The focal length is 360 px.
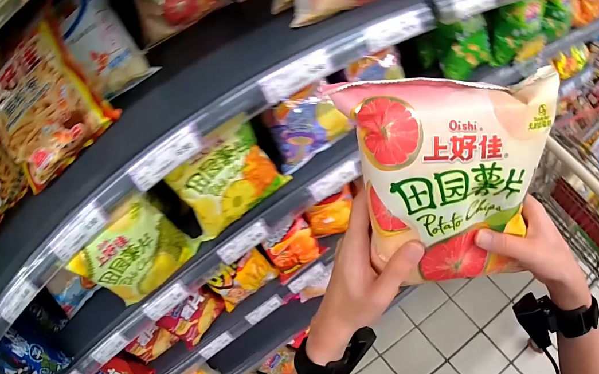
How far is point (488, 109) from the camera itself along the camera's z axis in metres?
0.217

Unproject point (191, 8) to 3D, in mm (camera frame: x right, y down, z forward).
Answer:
(-199, -298, 530)

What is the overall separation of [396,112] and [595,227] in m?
1.002

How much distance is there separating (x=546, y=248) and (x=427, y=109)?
173mm

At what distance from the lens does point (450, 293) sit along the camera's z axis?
1.435 m

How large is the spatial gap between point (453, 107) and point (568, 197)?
36.71 inches

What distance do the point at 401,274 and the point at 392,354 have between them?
1269mm

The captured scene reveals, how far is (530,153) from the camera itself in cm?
22.8

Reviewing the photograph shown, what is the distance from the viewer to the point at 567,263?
25.7 centimetres

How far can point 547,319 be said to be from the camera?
0.958 feet

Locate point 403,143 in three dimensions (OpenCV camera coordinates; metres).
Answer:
(0.070, -0.030, 0.234)

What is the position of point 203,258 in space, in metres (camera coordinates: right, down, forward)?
(-0.169, 0.117, 0.590)

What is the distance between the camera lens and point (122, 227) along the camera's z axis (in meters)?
0.427

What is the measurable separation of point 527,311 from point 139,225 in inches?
19.22

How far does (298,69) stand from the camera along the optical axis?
1.422 feet

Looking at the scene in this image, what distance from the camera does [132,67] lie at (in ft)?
1.539

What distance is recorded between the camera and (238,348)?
0.959 m
